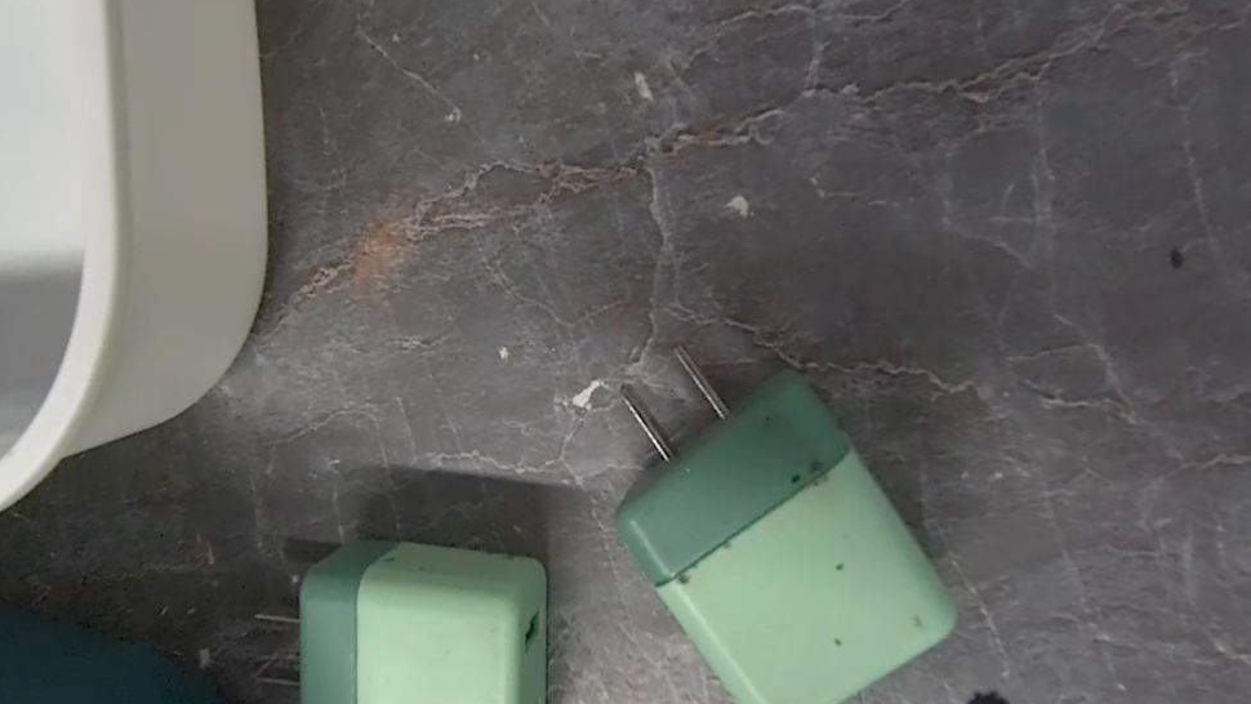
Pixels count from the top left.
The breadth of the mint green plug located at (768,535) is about 4.0 cm.
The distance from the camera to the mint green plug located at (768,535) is 14.8 cm.
